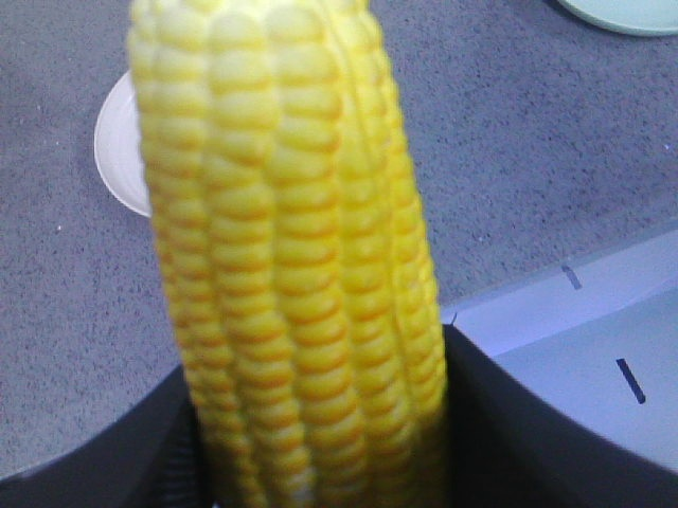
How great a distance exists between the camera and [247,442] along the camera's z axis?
8.8 cm

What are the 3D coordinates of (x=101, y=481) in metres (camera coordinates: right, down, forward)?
(-0.029, 0.032, 0.066)

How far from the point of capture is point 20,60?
1.854 feet

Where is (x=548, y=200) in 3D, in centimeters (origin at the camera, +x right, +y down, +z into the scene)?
(18.0, -2.5, 42.6)

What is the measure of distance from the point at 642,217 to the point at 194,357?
0.422 metres

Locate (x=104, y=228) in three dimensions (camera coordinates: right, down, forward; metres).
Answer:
(-0.201, -0.003, 0.474)

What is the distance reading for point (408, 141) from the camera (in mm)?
462

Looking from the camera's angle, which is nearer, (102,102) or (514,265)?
(514,265)

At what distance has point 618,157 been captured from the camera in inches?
16.98

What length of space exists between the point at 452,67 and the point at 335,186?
0.449m

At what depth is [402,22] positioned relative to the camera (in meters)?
0.513

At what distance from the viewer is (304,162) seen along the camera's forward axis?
0.075m

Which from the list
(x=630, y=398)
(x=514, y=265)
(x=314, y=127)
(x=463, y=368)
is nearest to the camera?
(x=314, y=127)

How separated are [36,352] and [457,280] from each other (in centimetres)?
35.1

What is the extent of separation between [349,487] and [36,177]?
20.10 inches

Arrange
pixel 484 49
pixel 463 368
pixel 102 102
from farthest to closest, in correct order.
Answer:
pixel 102 102 > pixel 484 49 > pixel 463 368

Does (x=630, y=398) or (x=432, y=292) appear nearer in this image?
(x=432, y=292)

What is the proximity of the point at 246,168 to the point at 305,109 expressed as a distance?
0.47 inches

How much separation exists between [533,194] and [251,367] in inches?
15.51

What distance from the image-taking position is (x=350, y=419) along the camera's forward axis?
0.283 ft

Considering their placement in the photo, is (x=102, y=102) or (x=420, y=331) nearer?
(x=420, y=331)

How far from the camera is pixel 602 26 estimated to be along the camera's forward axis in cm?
46.5

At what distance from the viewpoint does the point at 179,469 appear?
0.082 metres
